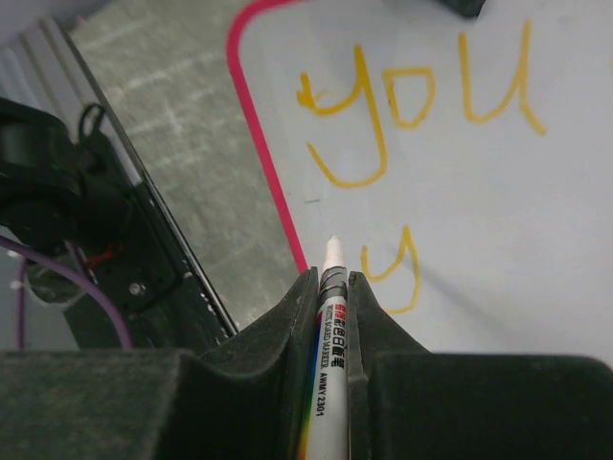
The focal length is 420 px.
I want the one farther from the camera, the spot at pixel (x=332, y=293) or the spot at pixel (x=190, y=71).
The spot at pixel (x=190, y=71)
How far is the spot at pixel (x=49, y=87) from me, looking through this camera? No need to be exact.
50 cm
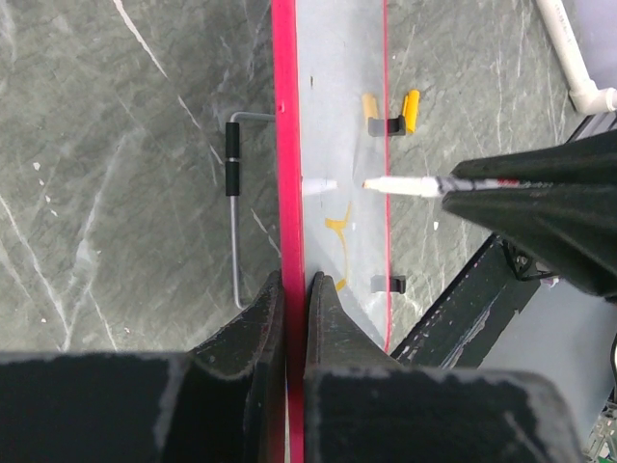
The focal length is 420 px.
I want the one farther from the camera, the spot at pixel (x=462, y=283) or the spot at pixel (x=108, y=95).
The spot at pixel (x=462, y=283)
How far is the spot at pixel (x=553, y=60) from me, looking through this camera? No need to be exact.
57 cm
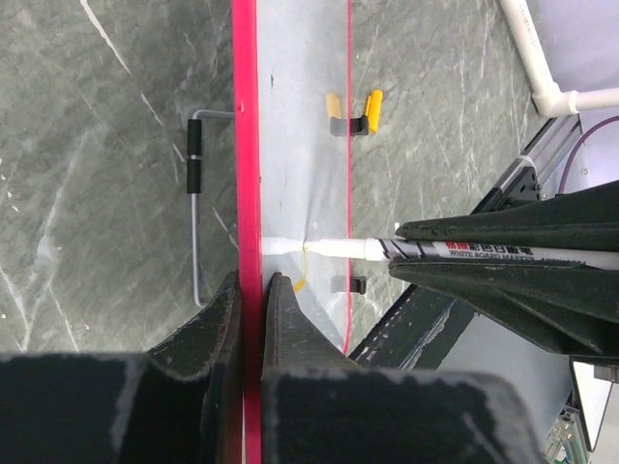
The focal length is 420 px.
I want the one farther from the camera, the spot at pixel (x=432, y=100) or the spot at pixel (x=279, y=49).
The spot at pixel (x=432, y=100)
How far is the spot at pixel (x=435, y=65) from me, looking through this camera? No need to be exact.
49 cm
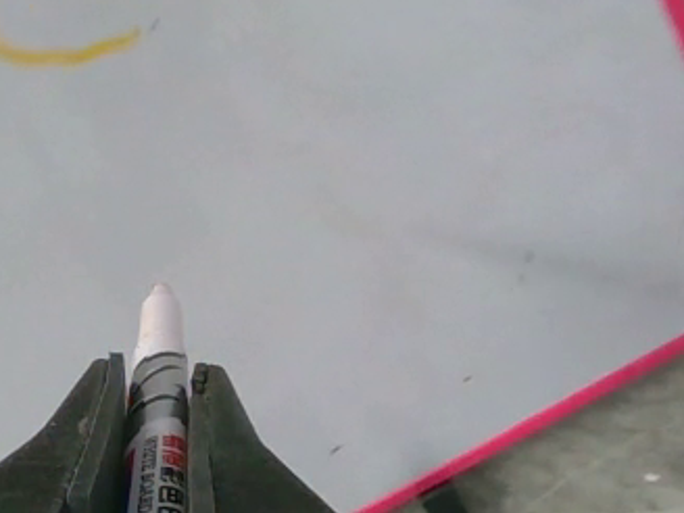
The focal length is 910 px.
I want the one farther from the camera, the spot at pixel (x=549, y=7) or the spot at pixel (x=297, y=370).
The spot at pixel (x=297, y=370)
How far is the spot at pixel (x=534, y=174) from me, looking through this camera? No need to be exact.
31 cm
